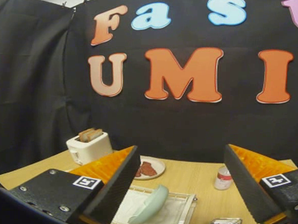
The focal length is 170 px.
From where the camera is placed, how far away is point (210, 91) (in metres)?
0.642

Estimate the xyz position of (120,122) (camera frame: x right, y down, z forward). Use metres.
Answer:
(-0.155, 0.054, 0.886)

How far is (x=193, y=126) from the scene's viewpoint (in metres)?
0.712

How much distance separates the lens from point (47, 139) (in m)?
0.888

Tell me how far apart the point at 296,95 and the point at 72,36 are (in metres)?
1.252

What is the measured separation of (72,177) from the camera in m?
0.091

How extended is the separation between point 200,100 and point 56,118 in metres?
0.851

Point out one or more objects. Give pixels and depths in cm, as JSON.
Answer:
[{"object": "wooden table", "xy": [198, 186], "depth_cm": 57.0}, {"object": "white dish rack", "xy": [162, 215], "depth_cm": 42.7}]

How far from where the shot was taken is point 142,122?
2.702 feet

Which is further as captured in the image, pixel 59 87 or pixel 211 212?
pixel 59 87

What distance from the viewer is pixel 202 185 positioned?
573 mm

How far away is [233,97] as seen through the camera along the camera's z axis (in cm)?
60.7

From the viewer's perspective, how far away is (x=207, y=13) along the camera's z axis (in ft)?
1.866

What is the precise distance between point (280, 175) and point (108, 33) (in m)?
0.912

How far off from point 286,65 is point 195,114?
45.7 cm

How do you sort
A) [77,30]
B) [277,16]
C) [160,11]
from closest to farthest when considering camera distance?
[277,16] → [160,11] → [77,30]

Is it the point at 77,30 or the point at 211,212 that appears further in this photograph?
the point at 77,30

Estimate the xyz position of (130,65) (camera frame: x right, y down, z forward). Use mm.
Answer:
(-93, -219, 780)
